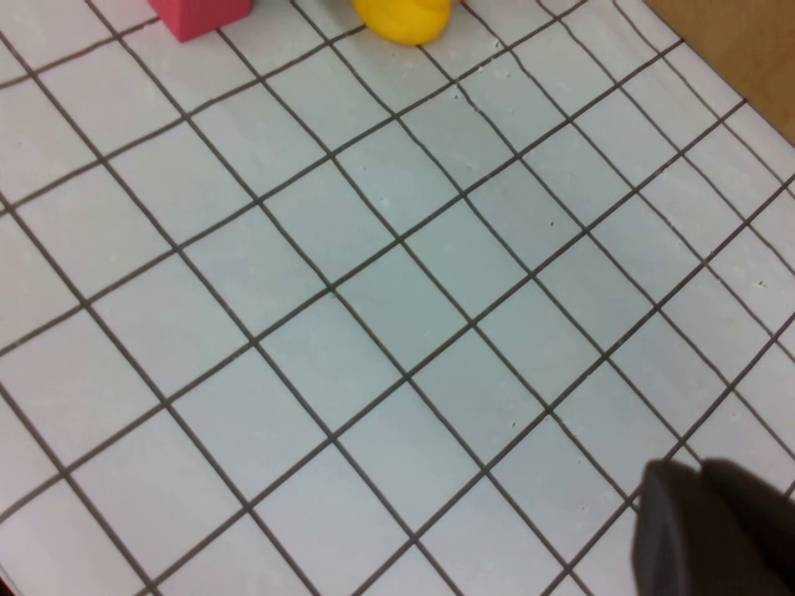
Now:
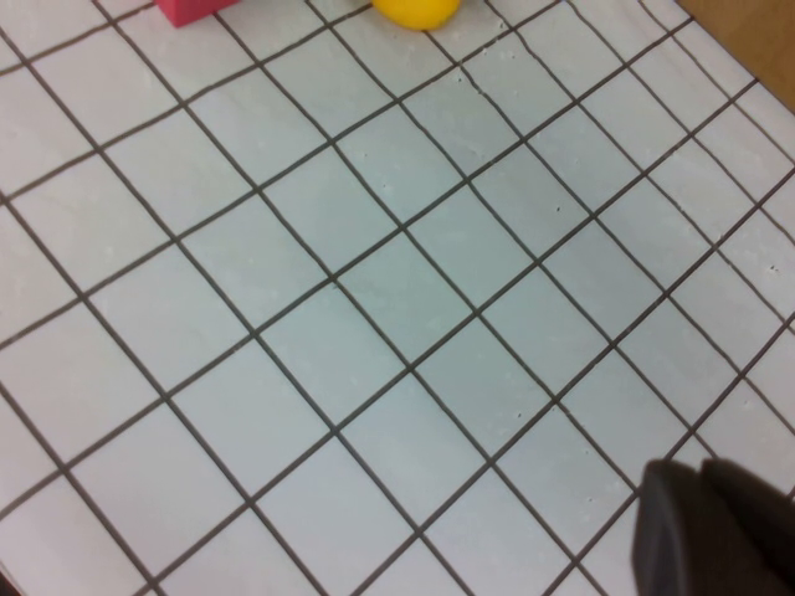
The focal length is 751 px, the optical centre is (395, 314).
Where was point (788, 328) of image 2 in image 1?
[776, 342]
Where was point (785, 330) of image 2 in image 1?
[773, 344]
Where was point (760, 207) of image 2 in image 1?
[749, 225]
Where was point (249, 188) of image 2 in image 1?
[249, 199]
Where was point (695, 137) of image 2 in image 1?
[684, 155]
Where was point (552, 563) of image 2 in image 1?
[545, 570]
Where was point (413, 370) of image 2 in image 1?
[409, 379]
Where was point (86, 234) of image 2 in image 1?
[89, 242]
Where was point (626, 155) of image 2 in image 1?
[618, 172]
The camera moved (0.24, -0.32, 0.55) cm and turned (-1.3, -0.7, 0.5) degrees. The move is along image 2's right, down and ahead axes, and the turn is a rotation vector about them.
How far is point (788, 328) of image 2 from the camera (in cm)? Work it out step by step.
In image 1: (776, 342)
Lens distortion: small
Without the rotation = (776, 342) rotated by (1.3, 0.7, -0.5) degrees = (788, 322)
Shift in y = 322 - 328 = -6 px, too small to triangulate
Depth by eye ≈ 35.6 cm
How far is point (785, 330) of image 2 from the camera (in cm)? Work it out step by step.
In image 1: (773, 344)
Lens distortion: small
Without the rotation = (773, 344) rotated by (1.3, 0.7, -0.5) degrees = (785, 324)
Shift in y = 324 - 330 = -6 px, too small to triangulate
Depth by eye ≈ 35.5 cm
